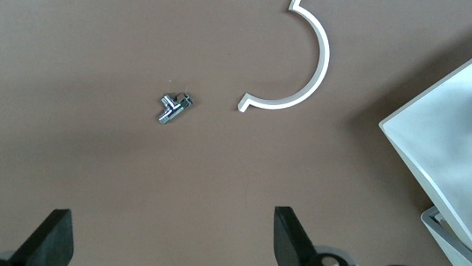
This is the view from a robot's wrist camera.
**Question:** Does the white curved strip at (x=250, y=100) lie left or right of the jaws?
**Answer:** Right.

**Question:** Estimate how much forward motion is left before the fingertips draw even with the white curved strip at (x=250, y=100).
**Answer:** 359 mm.

